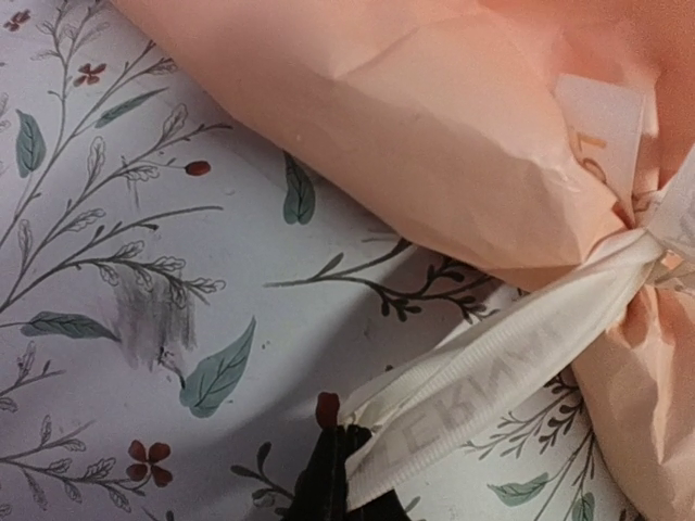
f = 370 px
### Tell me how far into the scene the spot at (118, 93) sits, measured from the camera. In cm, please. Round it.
11 cm.

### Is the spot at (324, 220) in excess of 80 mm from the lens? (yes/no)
Yes.

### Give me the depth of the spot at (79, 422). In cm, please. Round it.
8 cm.

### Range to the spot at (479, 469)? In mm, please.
103 mm.

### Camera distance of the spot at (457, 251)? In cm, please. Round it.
9 cm.

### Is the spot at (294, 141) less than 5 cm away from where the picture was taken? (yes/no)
No.

